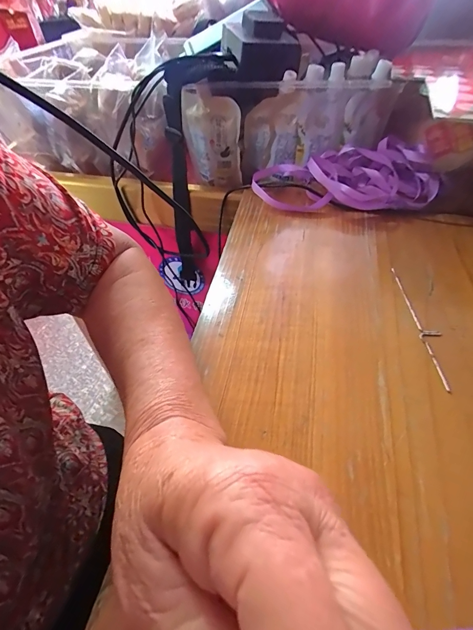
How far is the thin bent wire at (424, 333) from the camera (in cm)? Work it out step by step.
Opposite edges: (391, 268), (451, 391)
Actual size ≈ 10.7 cm
Size in pixels = sqrt((451 - 391)^2 + (391 - 268)^2) = 137 px
Focal length ≈ 330 px
Distance from the camera = focal length * actual size / size in pixels = 330 * 10.7 / 137 = 25.8 cm
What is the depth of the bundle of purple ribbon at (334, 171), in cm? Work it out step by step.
Opposite edges: (252, 179), (439, 174)
Actual size ≈ 22.4 cm
Size in pixels = sqrt((439 - 252)^2 + (179 - 174)^2) = 187 px
Distance from the camera = focal length * actual size / size in pixels = 330 * 22.4 / 187 = 39.5 cm
